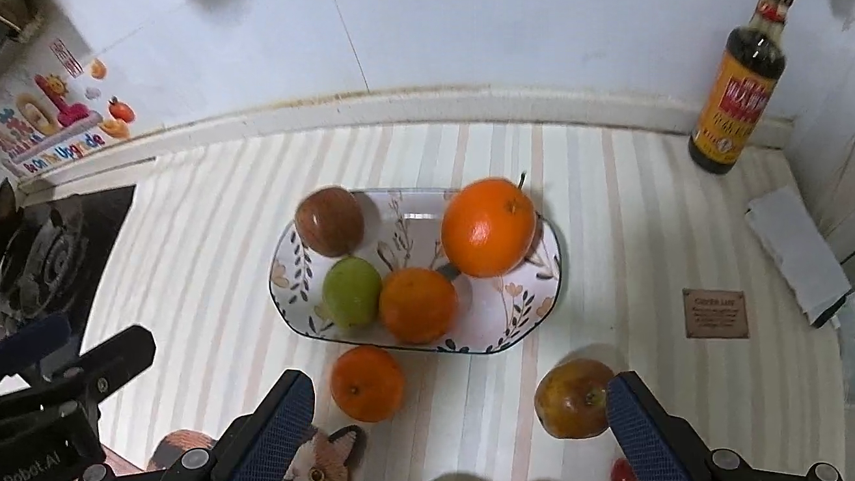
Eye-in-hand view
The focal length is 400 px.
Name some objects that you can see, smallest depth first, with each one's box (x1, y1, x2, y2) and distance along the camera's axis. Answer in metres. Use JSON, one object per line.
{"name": "brown pear", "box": [534, 359, 615, 439], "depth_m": 0.261}
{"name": "large orange fruit", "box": [330, 346, 405, 422], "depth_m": 0.289}
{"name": "large orange fruit", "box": [379, 268, 458, 344], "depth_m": 0.303}
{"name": "large orange fruit", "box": [441, 178, 537, 278], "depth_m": 0.307}
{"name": "floral oval plate", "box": [269, 189, 562, 354], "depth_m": 0.393}

